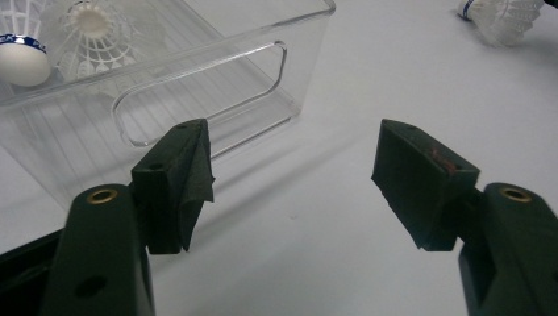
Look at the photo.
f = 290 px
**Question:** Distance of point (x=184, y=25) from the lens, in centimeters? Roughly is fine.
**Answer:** around 25 cm

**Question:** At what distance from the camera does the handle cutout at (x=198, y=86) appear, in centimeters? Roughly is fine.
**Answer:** around 21 cm

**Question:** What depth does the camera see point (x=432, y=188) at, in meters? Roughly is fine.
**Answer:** around 0.08 m

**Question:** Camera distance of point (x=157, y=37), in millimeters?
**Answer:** around 222 mm

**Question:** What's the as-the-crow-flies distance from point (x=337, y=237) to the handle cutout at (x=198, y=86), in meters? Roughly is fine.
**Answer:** around 0.14 m

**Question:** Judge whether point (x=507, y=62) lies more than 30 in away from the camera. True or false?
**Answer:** false

